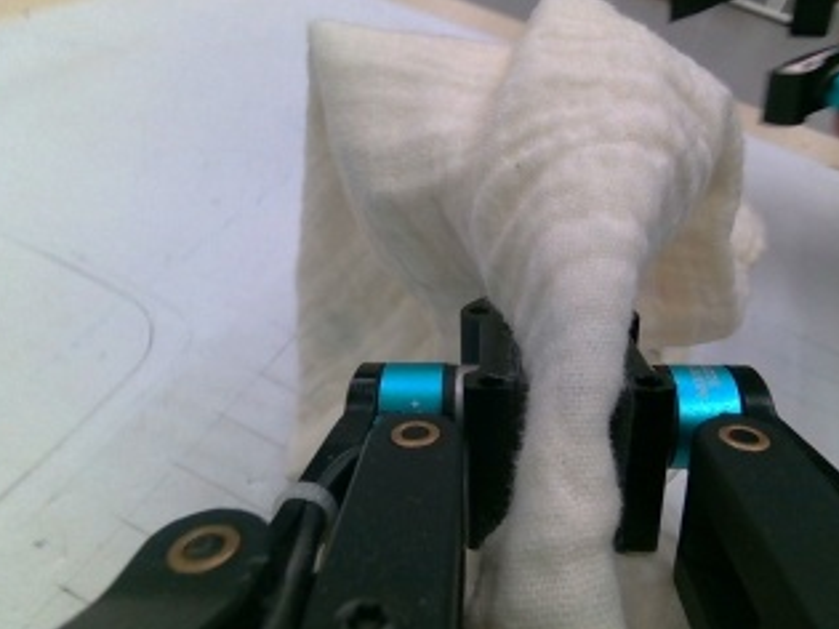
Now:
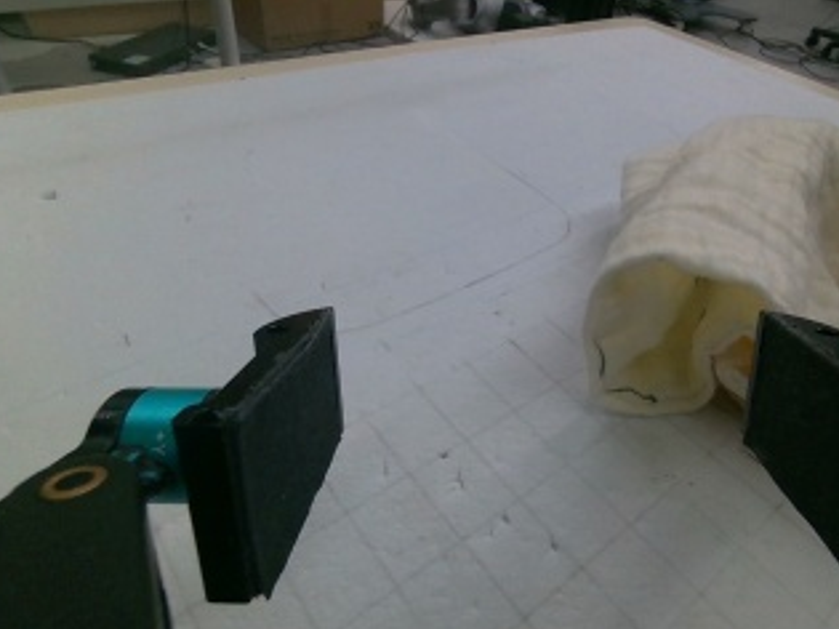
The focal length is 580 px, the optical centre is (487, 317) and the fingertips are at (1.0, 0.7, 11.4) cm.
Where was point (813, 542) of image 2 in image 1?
out of view
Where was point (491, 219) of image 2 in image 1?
[26, 360]
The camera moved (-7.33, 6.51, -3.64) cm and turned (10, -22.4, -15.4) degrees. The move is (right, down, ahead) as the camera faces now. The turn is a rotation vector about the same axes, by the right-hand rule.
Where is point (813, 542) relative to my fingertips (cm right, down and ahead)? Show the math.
In image 1: out of view, so can't triangulate
Depth by eye: about 16.0 cm
Right of the camera = (x - centre x) * depth / focal length = (813 - 487) * 16.0 / 580 = 9.0 cm
Down from the camera = (y - centre y) * depth / focal length = (542 - 317) * 16.0 / 580 = 6.2 cm
Offset = (right, down, depth) - fingertips = (9.0, 6.2, 16.0) - (1.0, 0.7, 11.4) = (8.0, 5.5, 4.6) cm
Would the fingertips close on that exact spot? no
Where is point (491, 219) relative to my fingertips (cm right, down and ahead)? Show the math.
In image 1: (26, 360)
Lens distortion: small
With the camera's turn undone = (26, 360) rotated by (-10, 22.4, 15.4) degrees = (307, 370)
Disparity in x = 307 - 491 = -184 px
Pixels from centre = 307 - 487 = -180 px
Depth = (focal length * move right - pixels from centre * move ahead) / disparity = (580 * (-7.33) - (-180) * (-3.64)) / (-184) = (-4251.4 - 655.2) / (-184) = -4906.6 / (-184) = 26.7 cm
Right of the camera = (x - centre x) * depth / focal length = (491 - 487) * 26.7 / 580 = 0.2 cm
Down from the camera = (y - centre y) * depth / focal length = (219 - 317) * 26.7 / 580 = -4.5 cm
Offset = (right, down, depth) - fingertips = (0.2, -4.5, 26.7) - (1.0, 0.7, 11.4) = (-0.8, -5.2, 15.3) cm
Would the fingertips close on that exact spot? no
